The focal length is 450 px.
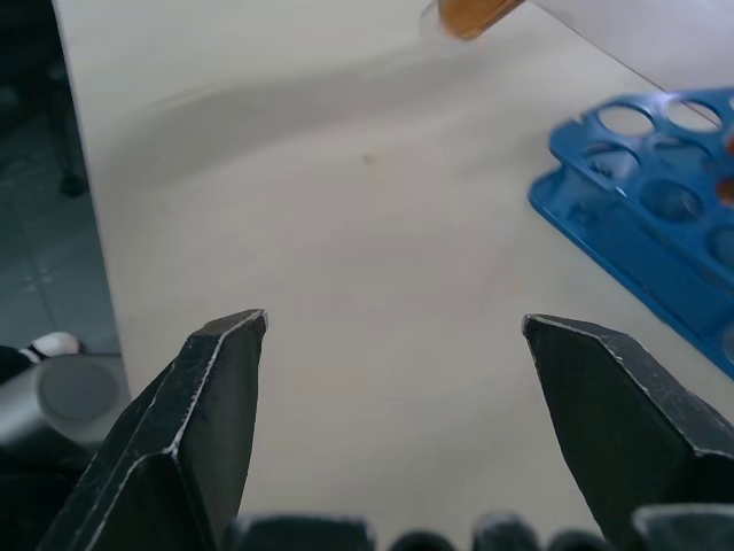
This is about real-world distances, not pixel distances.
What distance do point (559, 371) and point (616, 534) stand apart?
0.029 m

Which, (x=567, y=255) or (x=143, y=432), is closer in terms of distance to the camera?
(x=143, y=432)

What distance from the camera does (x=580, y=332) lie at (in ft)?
0.263

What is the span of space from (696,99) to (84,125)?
0.399 metres

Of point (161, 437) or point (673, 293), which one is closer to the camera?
point (161, 437)

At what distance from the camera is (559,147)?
243 millimetres

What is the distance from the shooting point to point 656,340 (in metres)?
0.228

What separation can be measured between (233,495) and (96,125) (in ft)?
1.117

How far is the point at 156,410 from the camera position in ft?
0.202

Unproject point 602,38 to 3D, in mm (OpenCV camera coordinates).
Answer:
(208, -203, 381)

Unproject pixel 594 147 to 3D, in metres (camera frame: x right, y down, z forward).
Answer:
(0.126, -0.069, 0.240)

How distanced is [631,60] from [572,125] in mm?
178

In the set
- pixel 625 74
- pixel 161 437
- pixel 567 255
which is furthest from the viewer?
pixel 625 74

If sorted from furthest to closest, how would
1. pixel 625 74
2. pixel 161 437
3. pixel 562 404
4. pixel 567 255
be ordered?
pixel 625 74, pixel 567 255, pixel 562 404, pixel 161 437

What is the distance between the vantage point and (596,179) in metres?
0.224

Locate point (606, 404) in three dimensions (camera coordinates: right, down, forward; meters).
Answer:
(0.040, 0.021, 0.072)

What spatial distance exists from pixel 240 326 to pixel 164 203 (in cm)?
23.1

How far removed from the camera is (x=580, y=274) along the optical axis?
25.2 cm

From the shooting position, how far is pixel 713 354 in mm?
210

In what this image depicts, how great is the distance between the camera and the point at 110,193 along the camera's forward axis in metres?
0.292

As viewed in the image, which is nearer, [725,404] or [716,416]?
[716,416]

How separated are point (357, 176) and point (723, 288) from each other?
7.92 inches

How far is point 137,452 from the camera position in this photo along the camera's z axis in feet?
0.185
